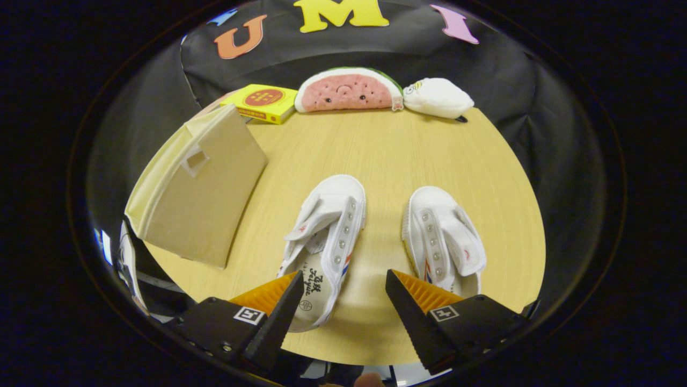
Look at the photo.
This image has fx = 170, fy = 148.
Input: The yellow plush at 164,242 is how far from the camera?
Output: I'd need a view that shows the yellow plush, and this one doesn't.
Input: please estimate depth for the surface at 322,177
Output: around 30.2 cm
Input: Give the pixel coordinates of the table.
Output: 386,161
Input: Say the depth of the watermelon plush.
Output: around 36.5 cm
Input: Determine the distance from the surface at 372,234 to the surface at 331,320.
Output: around 15.1 cm
